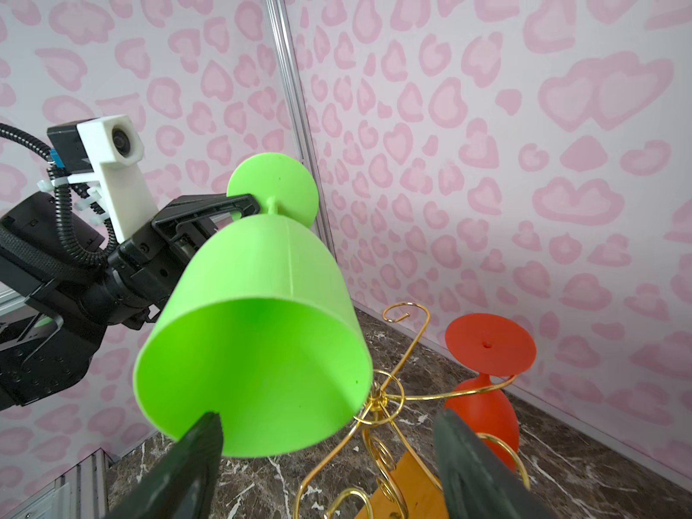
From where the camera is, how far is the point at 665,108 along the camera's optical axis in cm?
34.8

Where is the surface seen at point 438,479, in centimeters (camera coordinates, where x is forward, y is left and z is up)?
(48.9, -15.1, -34.0)

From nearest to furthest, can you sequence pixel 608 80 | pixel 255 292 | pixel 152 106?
pixel 255 292, pixel 608 80, pixel 152 106

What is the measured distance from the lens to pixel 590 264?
456mm

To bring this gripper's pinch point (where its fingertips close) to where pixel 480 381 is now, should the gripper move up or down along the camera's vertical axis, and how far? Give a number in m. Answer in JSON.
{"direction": "down", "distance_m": 0.068}

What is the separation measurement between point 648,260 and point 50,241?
0.659 metres

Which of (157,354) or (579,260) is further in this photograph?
(579,260)

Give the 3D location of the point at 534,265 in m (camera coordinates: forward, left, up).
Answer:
(0.515, -0.316, -0.009)

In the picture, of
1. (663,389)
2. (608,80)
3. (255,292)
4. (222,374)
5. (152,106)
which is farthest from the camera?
(152,106)

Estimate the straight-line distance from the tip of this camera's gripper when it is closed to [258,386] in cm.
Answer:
5.4

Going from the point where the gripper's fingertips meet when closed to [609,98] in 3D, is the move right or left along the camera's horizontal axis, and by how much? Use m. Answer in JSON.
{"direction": "right", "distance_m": 0.323}

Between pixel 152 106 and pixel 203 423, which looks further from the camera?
pixel 152 106

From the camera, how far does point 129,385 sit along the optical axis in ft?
2.145

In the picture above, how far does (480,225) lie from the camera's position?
0.554 metres

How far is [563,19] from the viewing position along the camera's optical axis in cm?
37.6

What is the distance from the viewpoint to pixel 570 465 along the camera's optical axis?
492 mm

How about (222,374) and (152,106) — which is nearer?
(222,374)

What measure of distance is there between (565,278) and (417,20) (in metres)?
0.460

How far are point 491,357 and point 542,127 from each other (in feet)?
1.106

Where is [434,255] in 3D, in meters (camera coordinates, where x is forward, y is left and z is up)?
(0.661, -0.192, 0.007)

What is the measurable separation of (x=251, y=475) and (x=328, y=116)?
75.3 cm

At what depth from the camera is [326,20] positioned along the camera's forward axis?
611mm

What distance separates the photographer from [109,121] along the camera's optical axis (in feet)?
0.622

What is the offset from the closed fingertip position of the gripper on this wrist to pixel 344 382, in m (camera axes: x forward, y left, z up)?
(0.032, -0.007, 0.001)

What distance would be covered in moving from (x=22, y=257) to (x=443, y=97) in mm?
577

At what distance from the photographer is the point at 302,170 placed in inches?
8.73

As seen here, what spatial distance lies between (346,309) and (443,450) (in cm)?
4.8
